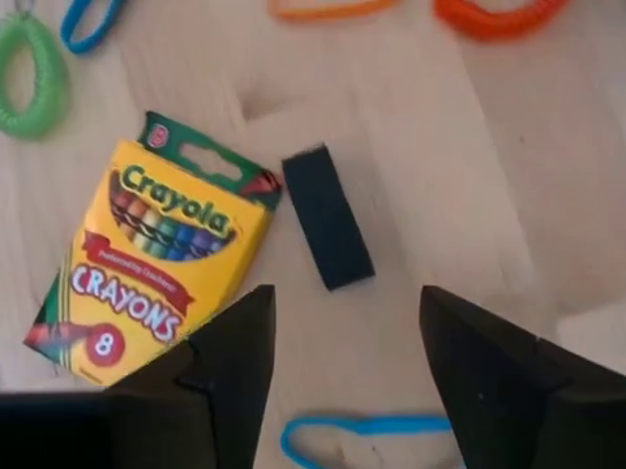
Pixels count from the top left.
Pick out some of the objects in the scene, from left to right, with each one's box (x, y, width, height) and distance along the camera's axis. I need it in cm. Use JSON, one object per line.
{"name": "yellow crayon box", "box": [25, 112, 255, 274], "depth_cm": 16.9}
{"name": "blue rubber band", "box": [280, 416, 173, 53], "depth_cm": 16.7}
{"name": "black rectangular block", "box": [283, 146, 91, 145], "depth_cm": 16.2}
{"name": "orange band", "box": [434, 0, 135, 40], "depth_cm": 16.7}

